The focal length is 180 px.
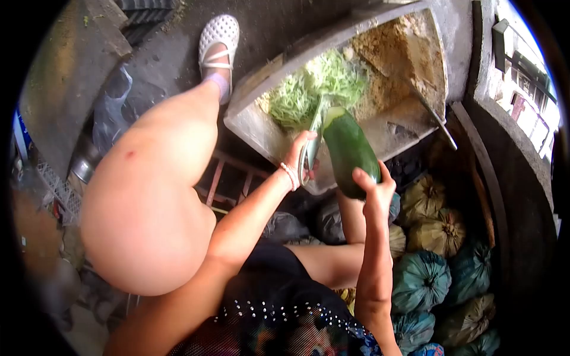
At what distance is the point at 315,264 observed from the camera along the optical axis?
1.319 feet

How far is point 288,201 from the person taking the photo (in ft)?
3.181

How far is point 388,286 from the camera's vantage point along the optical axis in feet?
0.909

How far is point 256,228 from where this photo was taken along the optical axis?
10.96 inches

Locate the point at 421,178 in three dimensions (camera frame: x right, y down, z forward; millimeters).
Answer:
(762, 31, 845)

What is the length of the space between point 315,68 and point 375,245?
0.411 m

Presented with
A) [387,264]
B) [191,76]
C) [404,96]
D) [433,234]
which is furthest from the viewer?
[433,234]

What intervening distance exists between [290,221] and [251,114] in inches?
26.14

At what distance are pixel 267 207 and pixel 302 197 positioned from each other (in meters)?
0.633

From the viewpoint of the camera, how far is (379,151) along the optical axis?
0.476 metres

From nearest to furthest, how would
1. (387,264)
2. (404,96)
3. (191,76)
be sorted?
(387,264), (191,76), (404,96)

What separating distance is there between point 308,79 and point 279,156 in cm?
20.8

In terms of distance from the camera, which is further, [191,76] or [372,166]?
[191,76]

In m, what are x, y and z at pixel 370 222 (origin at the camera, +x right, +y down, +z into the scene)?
(0.158, 0.096, 0.316)

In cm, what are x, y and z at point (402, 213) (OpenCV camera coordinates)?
(64.4, 22.7, 86.7)

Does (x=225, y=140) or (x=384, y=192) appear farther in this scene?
(x=225, y=140)

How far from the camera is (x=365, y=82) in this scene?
0.457m

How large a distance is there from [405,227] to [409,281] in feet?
1.143

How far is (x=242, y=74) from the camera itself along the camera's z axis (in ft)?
1.328

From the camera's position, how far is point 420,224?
2.430ft

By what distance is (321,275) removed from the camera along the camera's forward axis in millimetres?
394

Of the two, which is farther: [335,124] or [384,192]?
[335,124]

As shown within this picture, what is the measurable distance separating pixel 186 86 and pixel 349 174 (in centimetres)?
45.9
